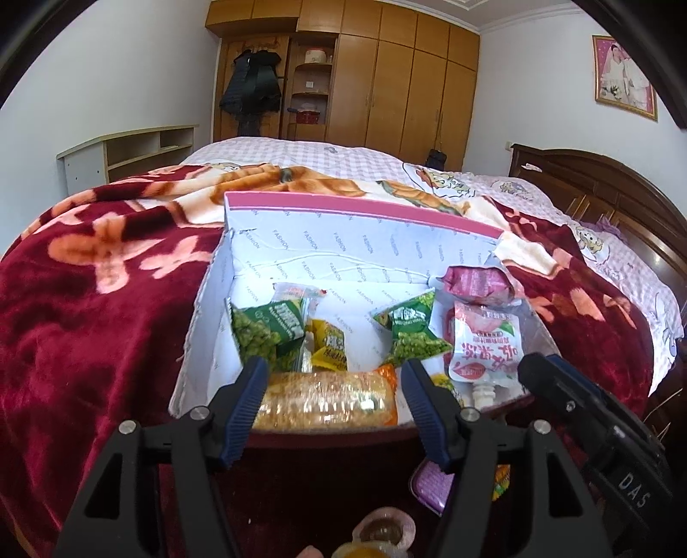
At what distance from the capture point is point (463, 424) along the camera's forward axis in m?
0.068

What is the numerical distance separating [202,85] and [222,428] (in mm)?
3362

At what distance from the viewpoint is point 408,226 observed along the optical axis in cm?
23.0

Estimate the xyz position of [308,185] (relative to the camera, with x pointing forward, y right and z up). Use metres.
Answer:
(0.558, -0.054, 0.244)

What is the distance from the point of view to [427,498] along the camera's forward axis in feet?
0.398

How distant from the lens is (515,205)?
0.820 meters

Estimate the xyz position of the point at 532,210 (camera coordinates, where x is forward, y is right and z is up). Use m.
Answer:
(0.791, 0.806, 0.335)

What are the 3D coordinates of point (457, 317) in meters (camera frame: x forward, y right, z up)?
(0.202, 0.105, -0.020)

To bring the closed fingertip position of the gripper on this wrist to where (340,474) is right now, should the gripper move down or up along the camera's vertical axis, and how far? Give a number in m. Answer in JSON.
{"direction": "down", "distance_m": 0.078}

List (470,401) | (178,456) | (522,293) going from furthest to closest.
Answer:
(522,293) → (470,401) → (178,456)

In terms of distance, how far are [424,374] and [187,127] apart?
2.173 meters

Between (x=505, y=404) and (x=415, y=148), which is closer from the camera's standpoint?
(x=505, y=404)

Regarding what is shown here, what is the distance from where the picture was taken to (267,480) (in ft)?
0.416

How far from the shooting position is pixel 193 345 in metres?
0.138

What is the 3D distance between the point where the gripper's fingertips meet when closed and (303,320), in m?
0.055

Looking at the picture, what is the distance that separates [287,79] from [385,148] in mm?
1476

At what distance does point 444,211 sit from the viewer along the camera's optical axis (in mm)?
589

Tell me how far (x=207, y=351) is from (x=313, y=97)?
323.8cm

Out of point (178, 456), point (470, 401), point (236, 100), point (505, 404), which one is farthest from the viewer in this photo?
point (236, 100)

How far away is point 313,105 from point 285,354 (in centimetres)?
321.6

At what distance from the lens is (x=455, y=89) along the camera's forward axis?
203.1 cm

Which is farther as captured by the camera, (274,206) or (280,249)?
(280,249)

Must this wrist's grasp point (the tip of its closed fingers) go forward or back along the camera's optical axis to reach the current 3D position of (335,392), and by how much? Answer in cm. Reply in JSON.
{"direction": "forward", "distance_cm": 2.0}

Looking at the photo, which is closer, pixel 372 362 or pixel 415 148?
pixel 372 362

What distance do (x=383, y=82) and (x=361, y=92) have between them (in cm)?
27.6

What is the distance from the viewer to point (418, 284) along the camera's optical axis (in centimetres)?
28.1

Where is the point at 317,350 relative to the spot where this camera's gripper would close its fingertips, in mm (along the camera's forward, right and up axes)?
(45, -9, -4)
